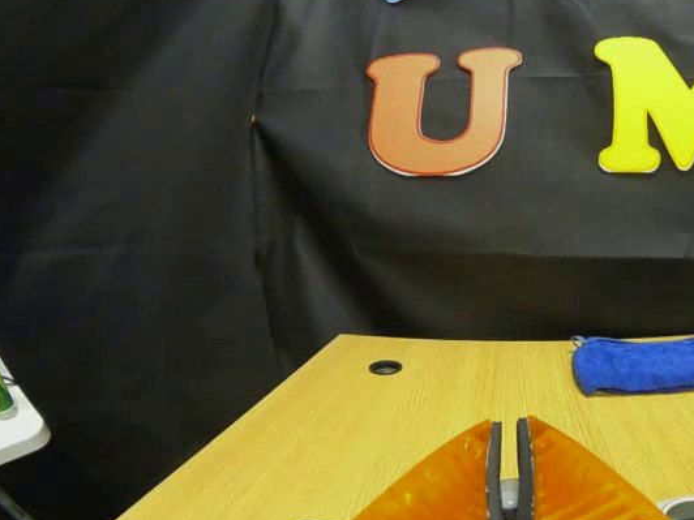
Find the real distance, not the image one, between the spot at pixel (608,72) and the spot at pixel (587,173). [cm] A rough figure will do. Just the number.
23
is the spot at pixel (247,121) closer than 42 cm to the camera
no
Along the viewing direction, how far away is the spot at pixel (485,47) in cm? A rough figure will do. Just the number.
68
